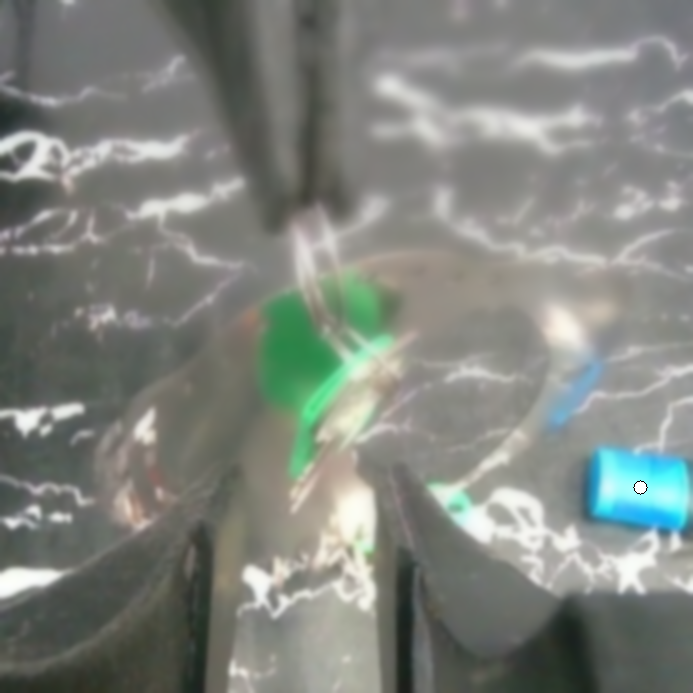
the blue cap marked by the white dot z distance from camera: 11.8 inches
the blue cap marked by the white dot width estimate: 1.0 inches
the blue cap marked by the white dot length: 1.4 inches
